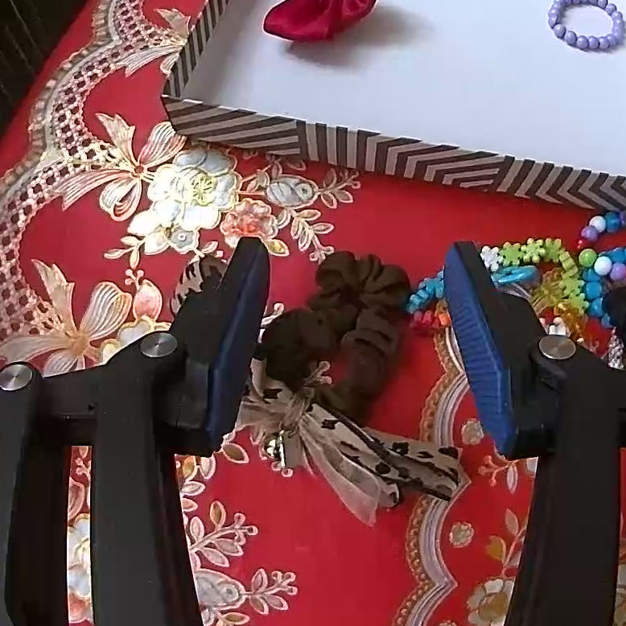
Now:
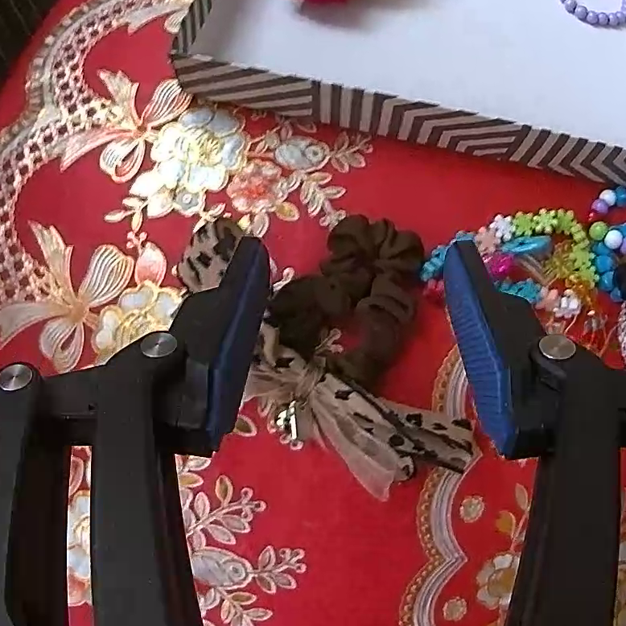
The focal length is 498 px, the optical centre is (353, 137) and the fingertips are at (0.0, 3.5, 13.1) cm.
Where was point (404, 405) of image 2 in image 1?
[390, 435]
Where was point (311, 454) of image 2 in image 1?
[301, 481]
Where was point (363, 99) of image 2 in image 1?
[347, 137]
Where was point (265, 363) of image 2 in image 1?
[254, 394]
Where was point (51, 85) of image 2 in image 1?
[53, 128]
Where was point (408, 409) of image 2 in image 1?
[394, 438]
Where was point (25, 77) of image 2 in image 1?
[28, 120]
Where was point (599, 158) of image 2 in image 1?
[586, 185]
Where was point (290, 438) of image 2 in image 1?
[281, 466]
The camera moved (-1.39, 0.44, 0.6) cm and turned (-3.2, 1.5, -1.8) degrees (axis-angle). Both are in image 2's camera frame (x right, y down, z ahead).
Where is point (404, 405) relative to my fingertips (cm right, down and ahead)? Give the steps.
In image 1: (390, 435)
Lens distortion: significant, but it mostly cancels in the depth
Corrected for the turn = (390, 435) rotated by (3.2, -1.5, 1.8) degrees = (367, 399)
Shift in x = 367 − 404 = -37 px
Pixels from centre = 367 − 353 = 14 px
Depth = (focal length × move right − pixels from centre × move ahead) / shift = (498 × (-1.39) − 14 × 0.6) / (-37) = (-692.22 − 8.4) / (-37) = -700.62 / (-37) = 18.9 cm
Right of the camera ≈ 2.1 cm
Down from the camera ≈ 11.4 cm
From the fingertips = (right, down, depth) − fingertips = (2.1, 11.4, 18.9) − (0.0, 3.5, 13.1) = (2.1, 7.9, 5.8) cm
Between the fingers? no
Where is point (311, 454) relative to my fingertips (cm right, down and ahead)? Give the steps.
In image 1: (301, 481)
Lens distortion: too large to triangulate
Estimated depth ≈ 17.8 cm
Right of the camera ≈ -1.8 cm
Down from the camera ≈ 13.3 cm
From the fingertips = (right, down, depth) − fingertips = (-1.8, 13.3, 17.8) − (0.0, 3.5, 13.1) = (-1.8, 9.8, 4.7) cm
Between the fingers? no
